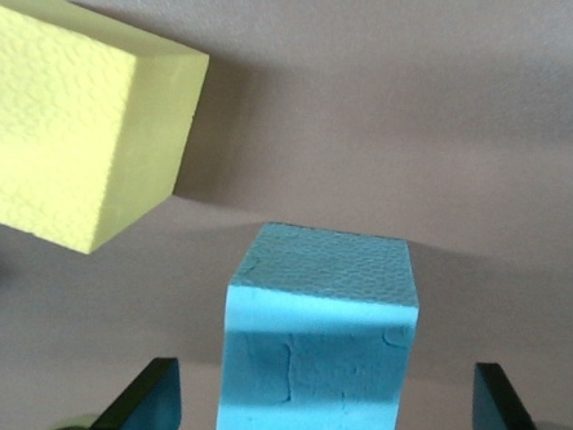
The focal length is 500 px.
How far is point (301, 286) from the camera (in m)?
0.156
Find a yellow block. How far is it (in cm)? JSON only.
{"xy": [69, 103], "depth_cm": 13.4}
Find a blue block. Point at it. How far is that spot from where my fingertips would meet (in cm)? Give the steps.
Where the fingertips would meet: at (327, 388), depth ≈ 16.4 cm
Blue block: at (321, 302), depth ≈ 15.1 cm
Ahead = object depth − fingertip depth = 15.1 − 16.4 = -1.3 cm
Right of the fingertips ≈ -0.1 cm
Down from the fingertips ≈ -3.1 cm
Distance = √(ahead² + right² + down²) = √((-1.3)² + (-0.1)² + (-3.1)²) = 3.4 cm
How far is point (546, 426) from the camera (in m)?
0.215
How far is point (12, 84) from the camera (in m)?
0.132
